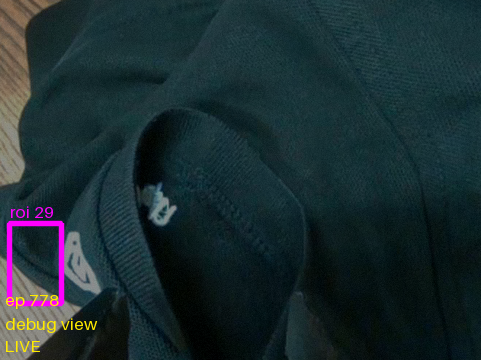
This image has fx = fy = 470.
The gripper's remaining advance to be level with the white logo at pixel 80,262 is 0.033 meters.
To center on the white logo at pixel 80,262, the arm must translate left.
